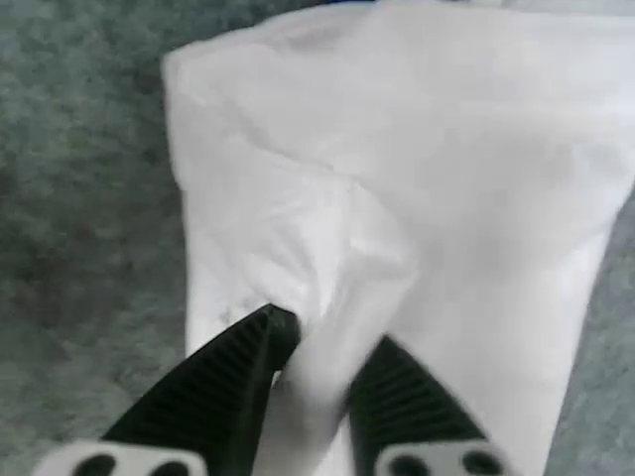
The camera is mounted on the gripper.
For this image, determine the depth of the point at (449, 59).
4.5 inches.
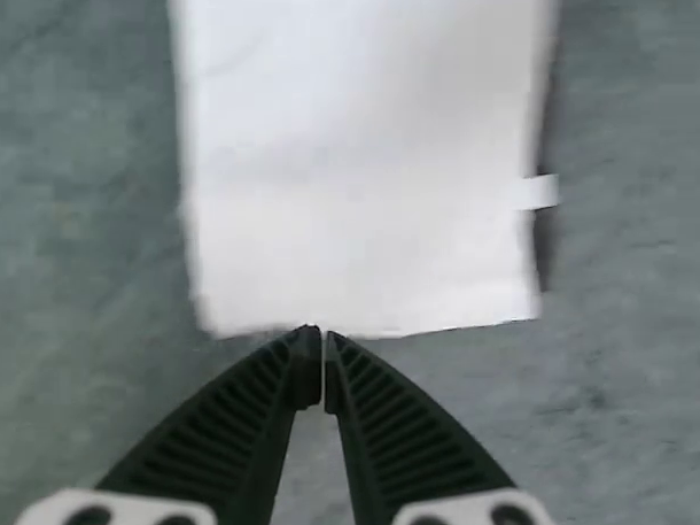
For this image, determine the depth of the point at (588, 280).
10.7 inches.
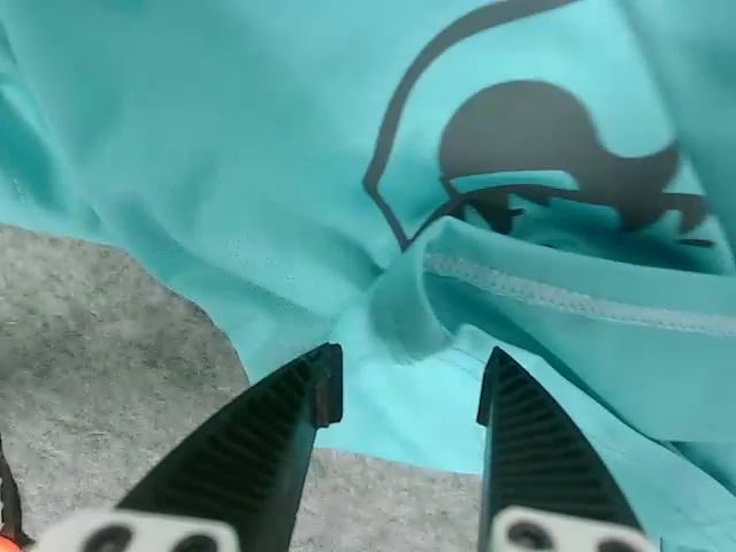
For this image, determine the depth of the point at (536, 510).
3.1 inches.
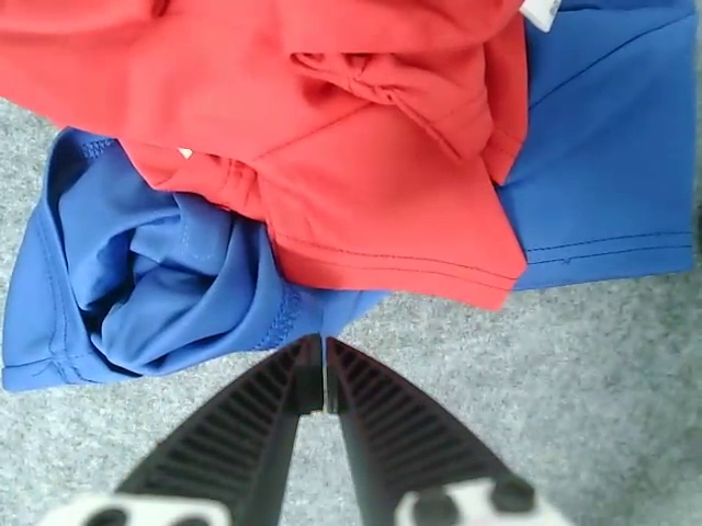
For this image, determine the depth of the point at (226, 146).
6.2 inches.
